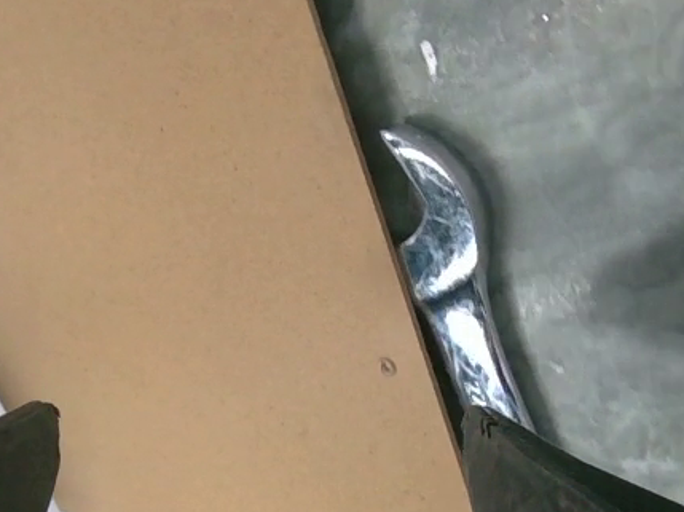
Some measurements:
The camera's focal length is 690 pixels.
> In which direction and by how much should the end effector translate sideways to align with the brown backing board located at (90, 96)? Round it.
It's 0.06 metres to the left.
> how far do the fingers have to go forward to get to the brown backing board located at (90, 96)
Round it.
Around 0.12 metres forward.
